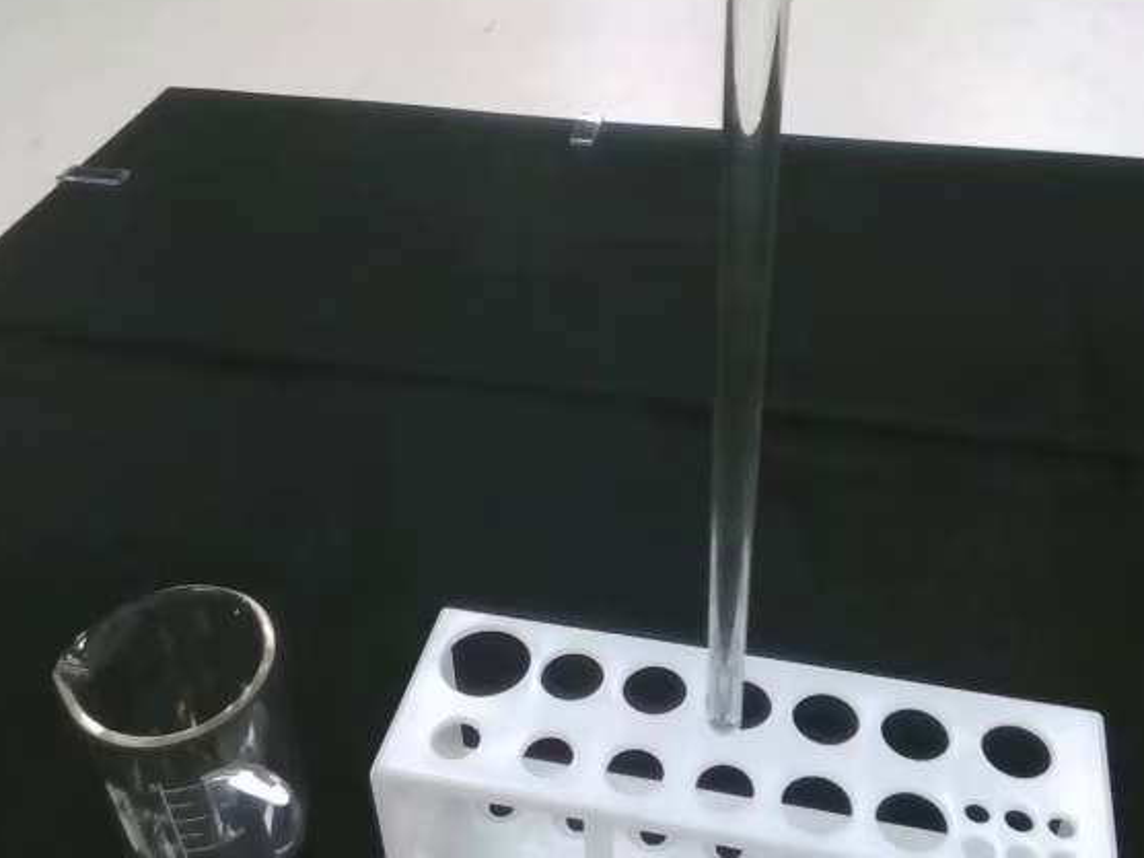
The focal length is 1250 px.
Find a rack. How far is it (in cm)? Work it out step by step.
Location: (739, 743)
Edge pixels: (387, 733), (1103, 733)
Span in the image = 1103 − 387 = 716 px
True span ≈ 23.5 cm
Depth = focal length × true span ÷ span in the image = 1250 × 23.5 ÷ 716 = 41.0 cm
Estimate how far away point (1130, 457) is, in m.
0.647
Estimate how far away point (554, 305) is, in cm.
75.9
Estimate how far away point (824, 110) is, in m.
0.980
